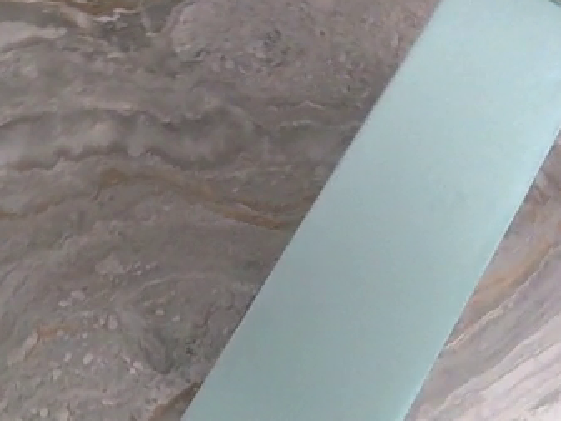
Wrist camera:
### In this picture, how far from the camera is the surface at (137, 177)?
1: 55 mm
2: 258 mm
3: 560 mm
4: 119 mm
2

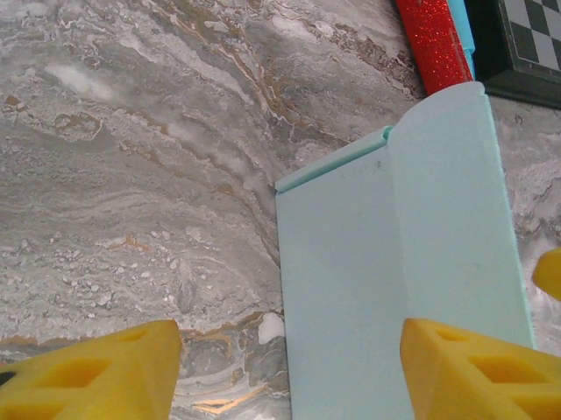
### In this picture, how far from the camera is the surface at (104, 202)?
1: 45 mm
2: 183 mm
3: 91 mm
2

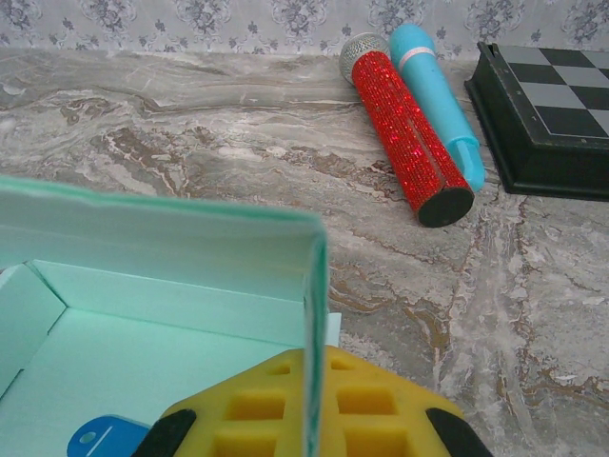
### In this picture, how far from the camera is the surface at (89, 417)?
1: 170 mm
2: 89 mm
1

